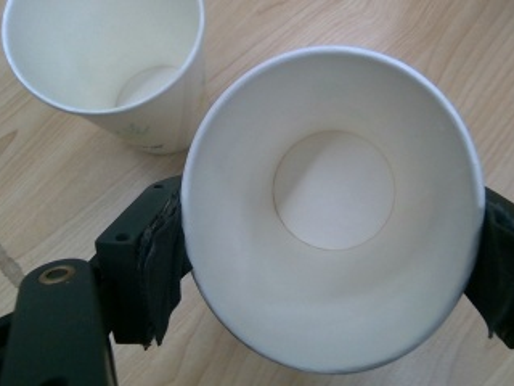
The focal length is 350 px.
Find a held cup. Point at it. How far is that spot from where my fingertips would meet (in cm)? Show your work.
Where the fingertips would meet: at (308, 199), depth ≈ 11.2 cm
Held cup: at (331, 209), depth ≈ 12.9 cm
Forward = object depth - fingertip depth = 12.9 - 11.2 = 1.7 cm
Right of the fingertips ≈ 1.0 cm
Down from the fingertips ≈ 0.4 cm
Straight-line distance = √(forward² + right² + down²) = √(1.7² + 1.0² + 0.4²) = 2.0 cm
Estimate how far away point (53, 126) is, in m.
0.201
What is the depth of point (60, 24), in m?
0.147
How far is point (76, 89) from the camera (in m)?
0.162
